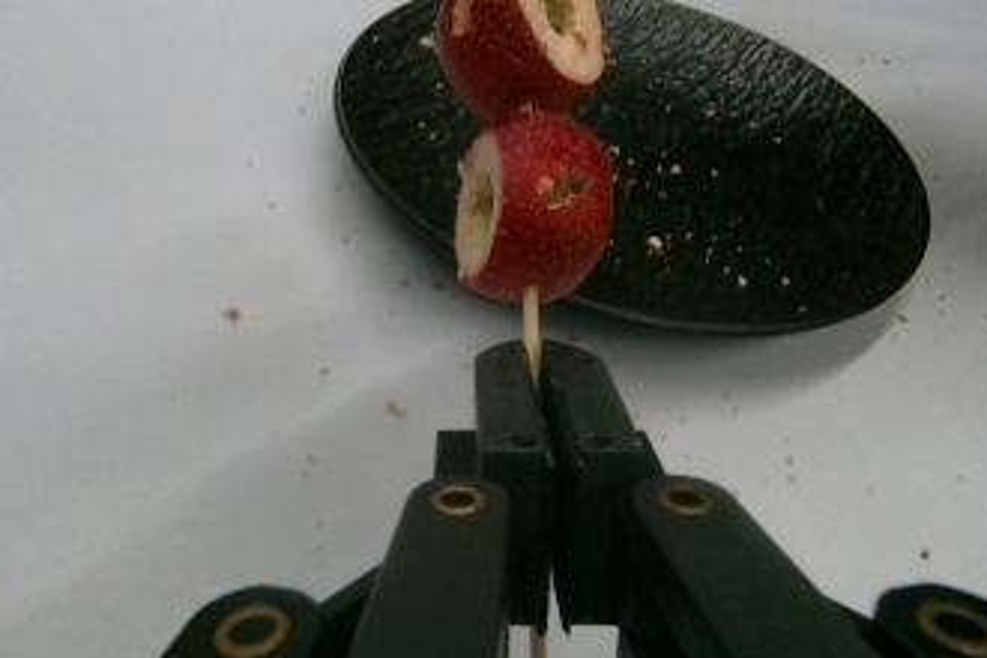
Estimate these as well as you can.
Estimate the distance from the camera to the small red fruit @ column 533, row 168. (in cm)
8.4 cm
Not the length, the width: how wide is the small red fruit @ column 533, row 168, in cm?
2.3 cm
